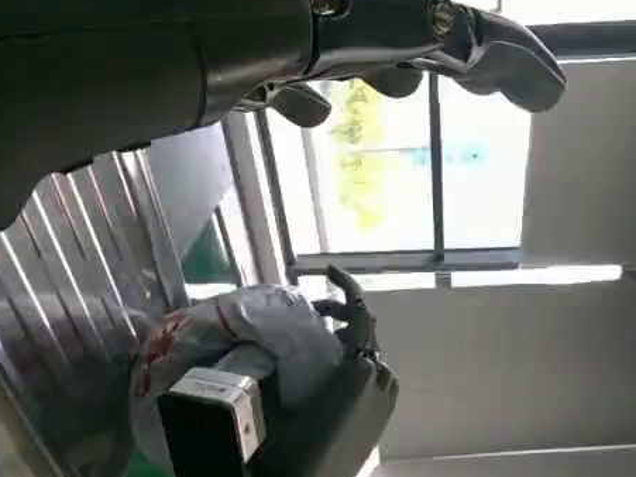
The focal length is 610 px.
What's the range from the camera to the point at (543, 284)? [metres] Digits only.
2.21
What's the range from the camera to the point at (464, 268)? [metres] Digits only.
2.28
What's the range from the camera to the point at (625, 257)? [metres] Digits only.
2.05
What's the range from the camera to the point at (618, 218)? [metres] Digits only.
1.99
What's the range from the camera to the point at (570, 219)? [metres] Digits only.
2.02
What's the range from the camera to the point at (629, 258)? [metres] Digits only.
2.05
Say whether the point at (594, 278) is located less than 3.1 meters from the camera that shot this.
Yes.
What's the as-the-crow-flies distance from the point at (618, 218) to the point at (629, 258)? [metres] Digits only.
0.17
